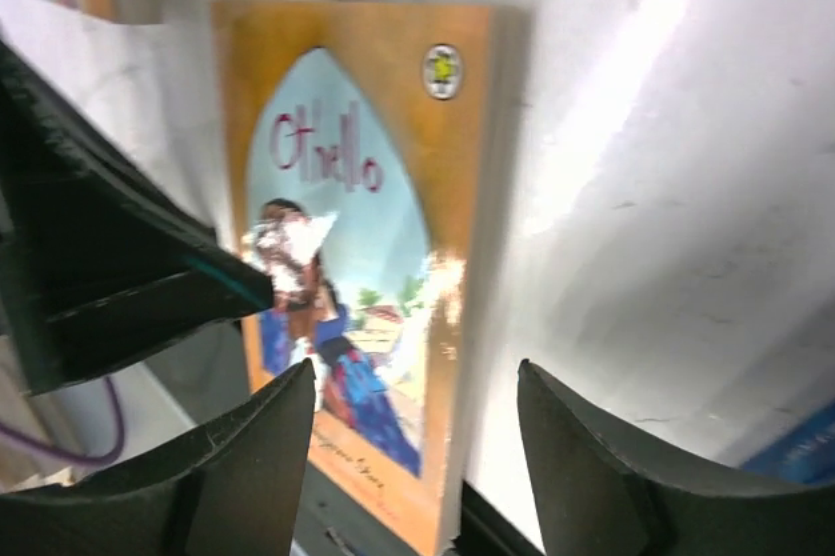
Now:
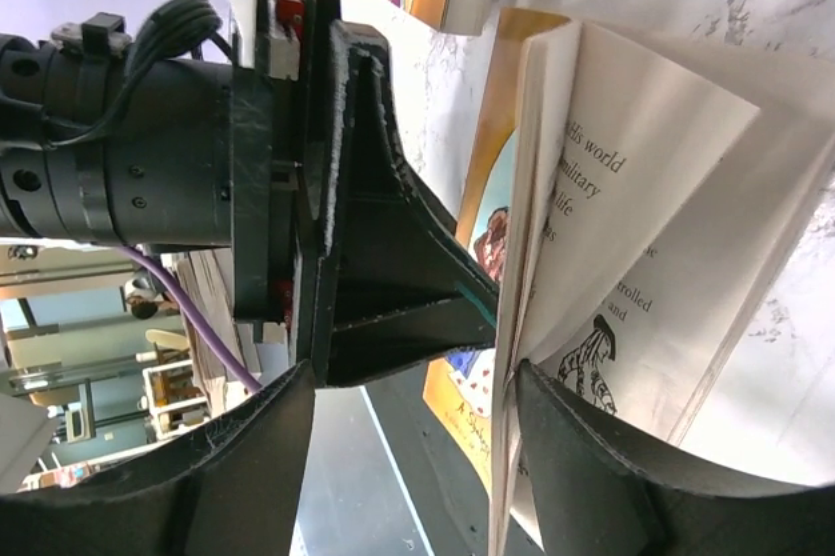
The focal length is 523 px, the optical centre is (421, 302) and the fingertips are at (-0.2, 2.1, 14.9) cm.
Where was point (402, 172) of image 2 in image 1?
[62, 146]
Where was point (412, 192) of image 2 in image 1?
[86, 165]
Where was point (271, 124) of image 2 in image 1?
out of view
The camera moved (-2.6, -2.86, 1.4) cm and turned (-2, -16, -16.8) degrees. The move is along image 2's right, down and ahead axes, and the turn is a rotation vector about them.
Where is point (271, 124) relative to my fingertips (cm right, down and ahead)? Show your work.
In image 1: out of view, so can't triangulate
Estimated depth ≈ 13.2 cm
Right of the camera = (x - centre x) * depth / focal length = (271 - 421) * 13.2 / 523 = -3.8 cm
Down from the camera = (y - centre y) * depth / focal length = (124 - 302) * 13.2 / 523 = -4.5 cm
Offset = (right, down, depth) - fingertips = (-3.8, -4.5, 13.2) - (-0.2, 2.1, 14.9) = (-3.6, -6.6, -1.7) cm
Would the fingertips close on that exact spot? no
